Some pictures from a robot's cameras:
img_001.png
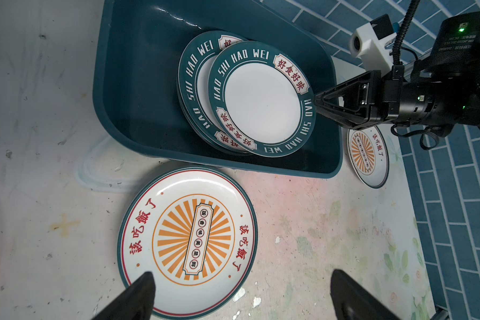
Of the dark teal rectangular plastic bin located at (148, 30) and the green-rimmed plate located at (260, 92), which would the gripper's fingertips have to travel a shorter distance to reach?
The green-rimmed plate.
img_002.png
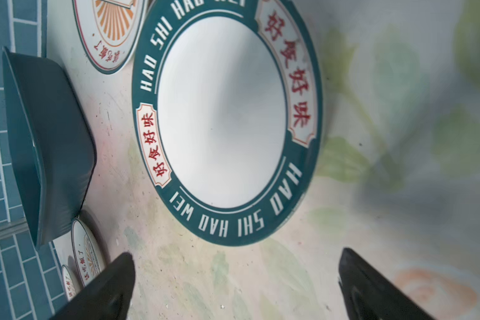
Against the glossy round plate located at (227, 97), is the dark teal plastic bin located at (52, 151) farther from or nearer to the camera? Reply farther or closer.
Farther.
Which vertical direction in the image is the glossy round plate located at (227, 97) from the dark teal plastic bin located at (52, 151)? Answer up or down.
Up.
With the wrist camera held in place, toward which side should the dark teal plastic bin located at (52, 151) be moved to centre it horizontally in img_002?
Right.
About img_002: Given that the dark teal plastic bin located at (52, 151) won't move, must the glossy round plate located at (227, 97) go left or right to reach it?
Left.
